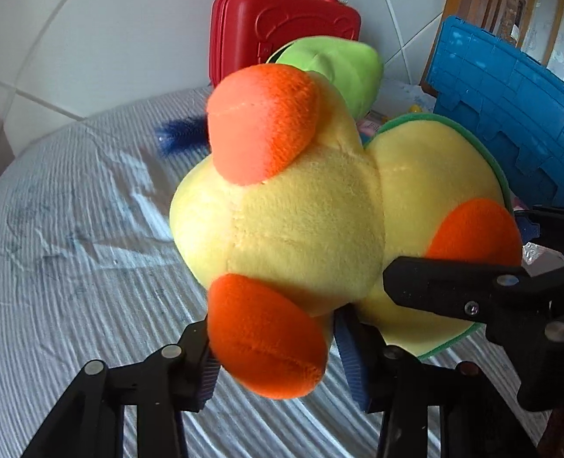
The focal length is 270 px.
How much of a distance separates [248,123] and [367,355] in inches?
3.13

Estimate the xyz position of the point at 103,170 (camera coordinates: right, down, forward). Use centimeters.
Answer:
(-25.1, -8.3, 31.0)

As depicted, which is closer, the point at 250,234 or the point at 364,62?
the point at 250,234

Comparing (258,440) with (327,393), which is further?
(327,393)

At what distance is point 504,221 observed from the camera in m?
0.07

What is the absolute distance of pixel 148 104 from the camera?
45.4cm

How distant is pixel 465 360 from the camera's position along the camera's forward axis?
0.20 m

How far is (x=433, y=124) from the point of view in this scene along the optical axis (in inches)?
3.41

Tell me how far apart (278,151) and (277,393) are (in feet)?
0.26

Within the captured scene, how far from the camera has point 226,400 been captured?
168 millimetres

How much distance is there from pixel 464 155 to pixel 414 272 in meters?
0.05

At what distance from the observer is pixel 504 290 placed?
0.183ft

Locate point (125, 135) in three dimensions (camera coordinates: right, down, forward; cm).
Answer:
(-25.9, -15.6, 37.1)

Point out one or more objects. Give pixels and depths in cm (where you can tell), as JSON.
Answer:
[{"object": "red toy suitcase", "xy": [280, 29], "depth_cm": 35.4}, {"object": "blue plastic crate", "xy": [516, 121]}, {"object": "pale grey ribbed tablecloth", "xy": [62, 287], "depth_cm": 19.7}]

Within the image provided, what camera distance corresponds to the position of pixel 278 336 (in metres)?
0.07

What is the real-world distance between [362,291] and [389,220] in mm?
27

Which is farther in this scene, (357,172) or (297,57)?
(297,57)

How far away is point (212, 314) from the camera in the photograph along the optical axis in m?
0.08
